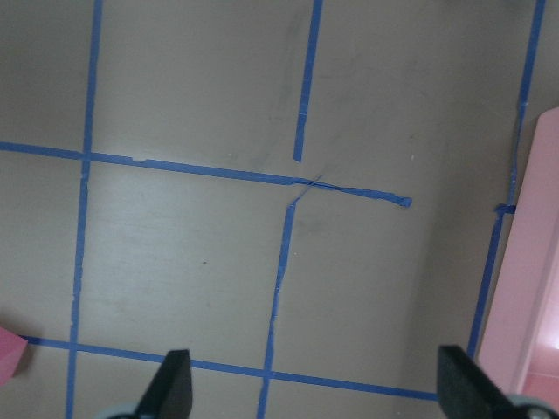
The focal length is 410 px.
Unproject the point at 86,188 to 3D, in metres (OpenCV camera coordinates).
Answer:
(-0.227, -0.026, 0.474)

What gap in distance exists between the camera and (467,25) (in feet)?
1.42

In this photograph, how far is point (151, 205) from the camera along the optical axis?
473mm

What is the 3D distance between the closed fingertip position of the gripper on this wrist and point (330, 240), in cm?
31.3

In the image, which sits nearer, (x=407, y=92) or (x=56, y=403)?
(x=407, y=92)

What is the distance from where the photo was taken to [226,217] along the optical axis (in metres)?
0.47

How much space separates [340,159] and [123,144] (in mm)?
248

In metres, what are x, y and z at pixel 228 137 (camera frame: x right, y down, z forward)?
(-0.059, -0.083, 0.459)

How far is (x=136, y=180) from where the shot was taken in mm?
470

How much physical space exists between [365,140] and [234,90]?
0.16m

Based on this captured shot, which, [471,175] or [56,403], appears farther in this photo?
[56,403]

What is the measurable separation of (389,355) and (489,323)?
0.12 m

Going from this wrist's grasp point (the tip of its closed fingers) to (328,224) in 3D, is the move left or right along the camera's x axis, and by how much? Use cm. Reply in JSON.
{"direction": "right", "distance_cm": 4.3}

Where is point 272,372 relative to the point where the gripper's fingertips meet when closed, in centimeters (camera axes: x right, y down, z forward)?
(-2.3, 13.9, 33.3)

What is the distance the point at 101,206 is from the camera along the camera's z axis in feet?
1.56

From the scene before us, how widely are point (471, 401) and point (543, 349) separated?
451 millimetres

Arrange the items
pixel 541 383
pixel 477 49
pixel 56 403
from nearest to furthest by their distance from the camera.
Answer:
pixel 477 49
pixel 541 383
pixel 56 403

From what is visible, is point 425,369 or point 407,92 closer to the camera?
point 407,92

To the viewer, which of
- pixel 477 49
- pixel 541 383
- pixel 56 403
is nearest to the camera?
pixel 477 49

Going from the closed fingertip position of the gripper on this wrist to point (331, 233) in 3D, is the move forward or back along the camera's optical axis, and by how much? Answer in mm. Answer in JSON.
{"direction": "forward", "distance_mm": 308}

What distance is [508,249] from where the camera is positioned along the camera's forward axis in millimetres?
454

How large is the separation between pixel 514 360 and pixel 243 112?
38.1cm

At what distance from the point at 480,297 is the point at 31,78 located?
22.59 inches

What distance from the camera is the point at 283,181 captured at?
1.517ft

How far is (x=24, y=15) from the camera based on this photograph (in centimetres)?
45.0

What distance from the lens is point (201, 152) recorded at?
1.517 ft

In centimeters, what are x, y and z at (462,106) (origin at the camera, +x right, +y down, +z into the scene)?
(19.9, -11.5, 44.3)
